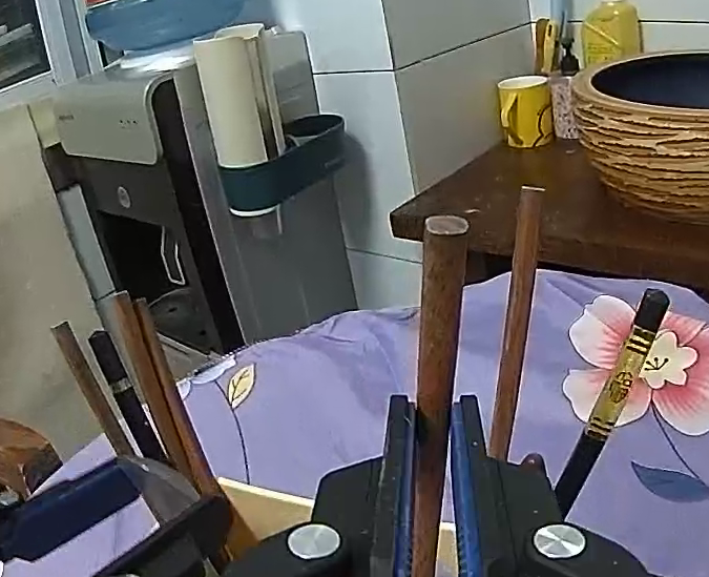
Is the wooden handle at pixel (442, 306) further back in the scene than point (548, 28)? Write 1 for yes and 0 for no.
0

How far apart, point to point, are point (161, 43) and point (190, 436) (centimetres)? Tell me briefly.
Point (161, 43) and point (190, 436) sit about 75.3 centimetres from each other.

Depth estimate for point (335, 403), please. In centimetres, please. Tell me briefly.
Point (335, 403) lies at roughly 51.9 centimetres from the camera.

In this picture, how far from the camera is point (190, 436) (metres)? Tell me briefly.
The range from the camera to point (190, 436) is 0.248 metres.

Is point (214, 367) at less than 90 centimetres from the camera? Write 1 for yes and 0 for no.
1

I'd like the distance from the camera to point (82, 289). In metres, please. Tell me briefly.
Point (82, 289) appears at a camera distance of 1.084 metres.

